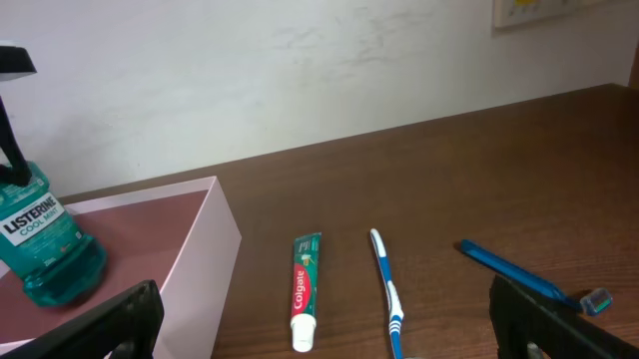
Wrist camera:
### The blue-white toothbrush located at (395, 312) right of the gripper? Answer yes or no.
yes

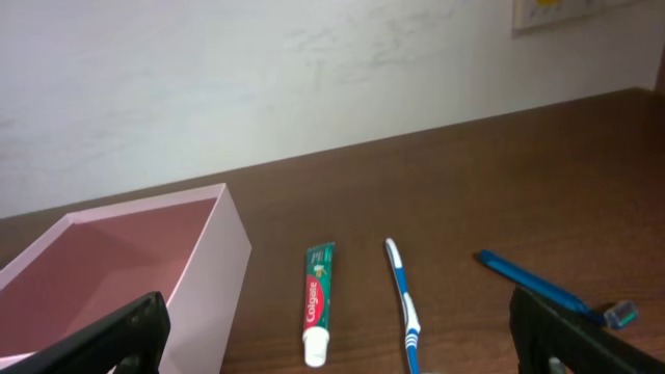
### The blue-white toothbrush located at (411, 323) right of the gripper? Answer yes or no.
yes

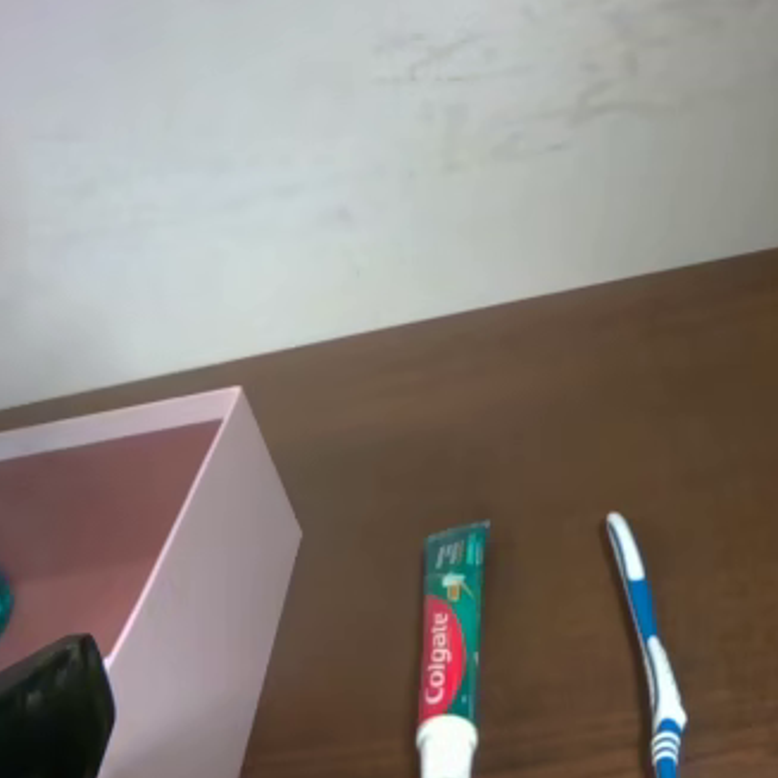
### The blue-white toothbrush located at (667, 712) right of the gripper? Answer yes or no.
yes

